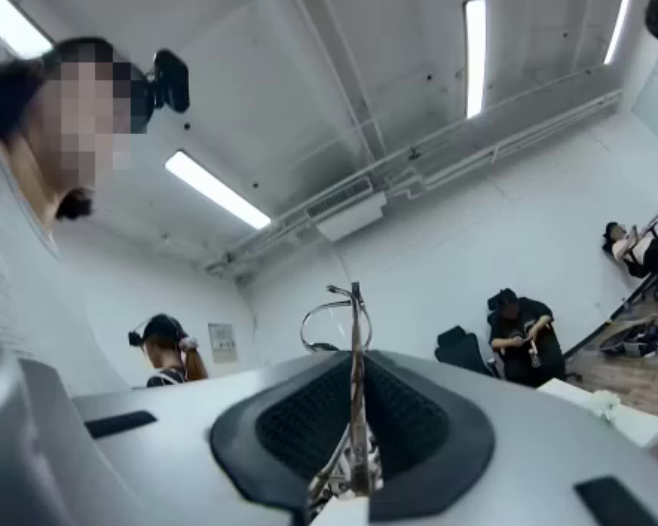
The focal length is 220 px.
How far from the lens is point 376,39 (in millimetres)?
1519

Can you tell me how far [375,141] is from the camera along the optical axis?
263.3cm

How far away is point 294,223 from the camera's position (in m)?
3.056

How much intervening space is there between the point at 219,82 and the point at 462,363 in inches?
144.42

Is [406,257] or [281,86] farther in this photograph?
[406,257]

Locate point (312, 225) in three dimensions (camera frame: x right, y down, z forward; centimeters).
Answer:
(-23.8, -53.8, 315.1)

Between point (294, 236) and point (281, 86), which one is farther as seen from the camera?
point (294, 236)

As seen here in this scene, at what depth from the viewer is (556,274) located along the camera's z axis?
1.960m

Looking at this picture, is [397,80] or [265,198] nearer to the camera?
[397,80]

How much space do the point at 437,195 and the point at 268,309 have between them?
3.173 meters

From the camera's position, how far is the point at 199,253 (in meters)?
2.923

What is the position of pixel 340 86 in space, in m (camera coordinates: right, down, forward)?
(0.067, -1.625, 1.707)

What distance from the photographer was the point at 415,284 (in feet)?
8.989

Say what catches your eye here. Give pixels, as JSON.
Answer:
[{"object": "glasses", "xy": [354, 345]}]

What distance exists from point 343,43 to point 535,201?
3.128 metres

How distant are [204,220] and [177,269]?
0.741 meters

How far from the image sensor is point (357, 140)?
8.002 feet

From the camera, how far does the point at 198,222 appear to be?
9.058ft
